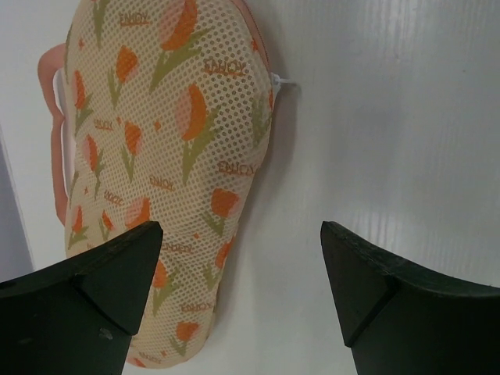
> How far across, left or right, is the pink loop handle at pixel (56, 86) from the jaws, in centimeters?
18.0 centimeters left, approximately.
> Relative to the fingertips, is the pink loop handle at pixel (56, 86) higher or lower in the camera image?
In the camera image, the pink loop handle at pixel (56, 86) appears higher than the fingertips.
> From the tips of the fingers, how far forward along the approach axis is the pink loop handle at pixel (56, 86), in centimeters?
17.9 centimeters or so.
